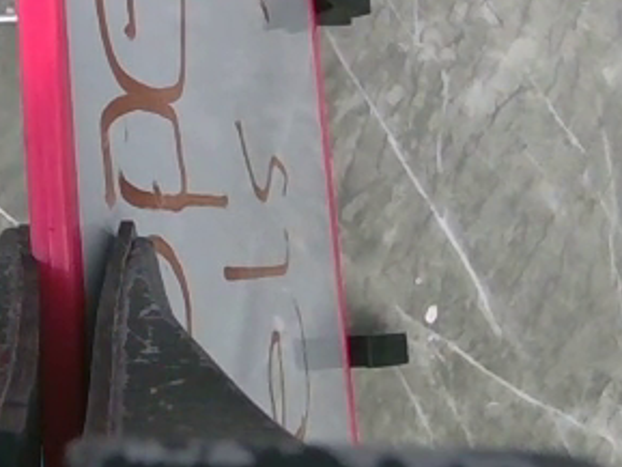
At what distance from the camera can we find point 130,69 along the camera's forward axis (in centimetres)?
15.7

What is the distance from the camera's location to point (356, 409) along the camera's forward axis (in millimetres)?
399

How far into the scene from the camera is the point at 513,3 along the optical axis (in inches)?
17.83

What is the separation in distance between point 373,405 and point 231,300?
0.221 metres

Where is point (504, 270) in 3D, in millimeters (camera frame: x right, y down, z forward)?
(84, 15, 442)

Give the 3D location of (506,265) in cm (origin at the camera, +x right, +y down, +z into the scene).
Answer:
(8.5, 1.3, 44.3)

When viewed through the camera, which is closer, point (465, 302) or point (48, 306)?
point (48, 306)

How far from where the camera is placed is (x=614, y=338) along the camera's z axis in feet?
1.495

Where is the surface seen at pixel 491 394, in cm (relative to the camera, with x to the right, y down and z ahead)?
(7.6, 6.9, 43.6)

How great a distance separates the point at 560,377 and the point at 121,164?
337 millimetres

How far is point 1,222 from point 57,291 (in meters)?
0.284

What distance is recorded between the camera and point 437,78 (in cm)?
43.9

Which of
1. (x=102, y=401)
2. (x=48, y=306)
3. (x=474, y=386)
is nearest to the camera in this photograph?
(x=102, y=401)

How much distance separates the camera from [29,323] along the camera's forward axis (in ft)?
0.333

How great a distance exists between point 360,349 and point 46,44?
0.288 m

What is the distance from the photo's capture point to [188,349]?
97mm

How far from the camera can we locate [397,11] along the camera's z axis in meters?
0.436

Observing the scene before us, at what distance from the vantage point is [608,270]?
1.499 feet

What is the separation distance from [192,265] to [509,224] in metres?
0.282

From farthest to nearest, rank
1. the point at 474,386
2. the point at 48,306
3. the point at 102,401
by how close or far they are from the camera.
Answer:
1. the point at 474,386
2. the point at 48,306
3. the point at 102,401

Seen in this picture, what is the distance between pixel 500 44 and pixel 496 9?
0.055 ft

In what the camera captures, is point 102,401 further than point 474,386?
No

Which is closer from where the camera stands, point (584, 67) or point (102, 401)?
point (102, 401)
